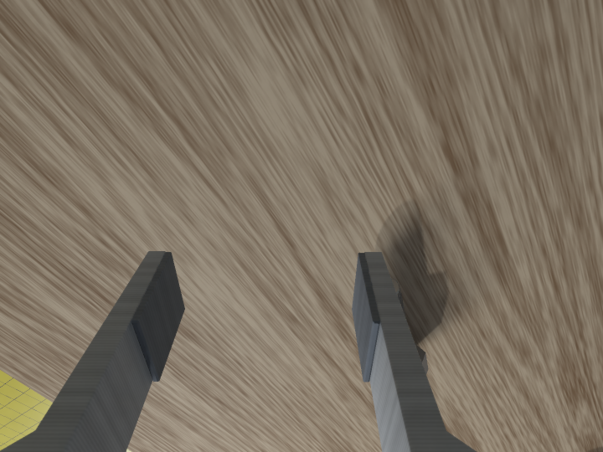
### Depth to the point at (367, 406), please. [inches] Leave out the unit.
9.5

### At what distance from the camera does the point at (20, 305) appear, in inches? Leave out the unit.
7.7

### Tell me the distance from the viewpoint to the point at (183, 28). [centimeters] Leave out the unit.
12.3

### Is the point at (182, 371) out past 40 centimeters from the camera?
No

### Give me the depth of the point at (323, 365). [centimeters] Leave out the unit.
21.8

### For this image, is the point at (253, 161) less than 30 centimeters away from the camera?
Yes

